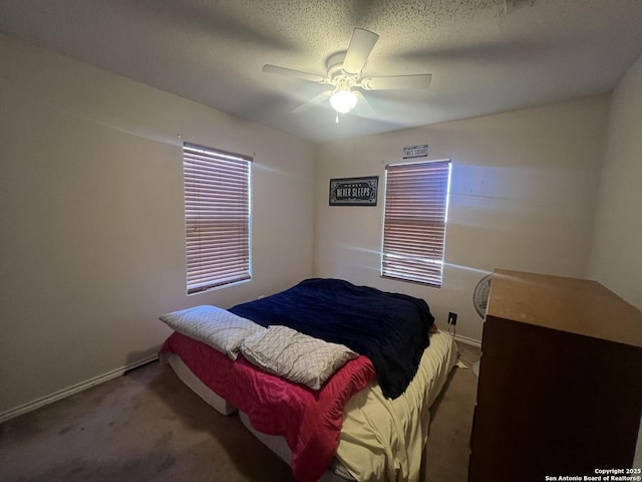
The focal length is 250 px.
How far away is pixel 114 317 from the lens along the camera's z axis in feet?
6.69

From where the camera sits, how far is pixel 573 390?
80cm

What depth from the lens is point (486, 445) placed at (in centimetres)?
91

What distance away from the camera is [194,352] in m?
1.82

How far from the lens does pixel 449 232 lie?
9.20 ft

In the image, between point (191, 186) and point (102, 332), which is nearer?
point (102, 332)

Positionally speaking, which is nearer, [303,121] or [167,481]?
[167,481]

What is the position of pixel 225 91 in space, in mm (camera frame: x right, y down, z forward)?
(-851, -1323, 2203)

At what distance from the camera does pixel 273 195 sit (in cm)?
324

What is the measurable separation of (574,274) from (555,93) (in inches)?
61.8

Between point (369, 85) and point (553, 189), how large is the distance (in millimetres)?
1970

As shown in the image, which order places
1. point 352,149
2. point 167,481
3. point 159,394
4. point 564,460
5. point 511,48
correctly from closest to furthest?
point 564,460 < point 167,481 < point 511,48 < point 159,394 < point 352,149

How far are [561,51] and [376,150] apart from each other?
186 centimetres

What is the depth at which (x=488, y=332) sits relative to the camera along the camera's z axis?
905mm

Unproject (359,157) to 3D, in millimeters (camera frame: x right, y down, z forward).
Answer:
(529, -1148, 3400)

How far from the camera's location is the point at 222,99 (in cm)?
236

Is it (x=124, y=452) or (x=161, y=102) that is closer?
(x=124, y=452)

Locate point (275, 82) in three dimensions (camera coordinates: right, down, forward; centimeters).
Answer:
(-37, -128, 201)

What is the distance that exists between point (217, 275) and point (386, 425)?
2184mm

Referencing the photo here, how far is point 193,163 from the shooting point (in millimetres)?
2469

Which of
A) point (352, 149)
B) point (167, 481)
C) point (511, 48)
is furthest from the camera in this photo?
point (352, 149)

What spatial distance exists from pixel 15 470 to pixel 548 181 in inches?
167

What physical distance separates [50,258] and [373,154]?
326 cm
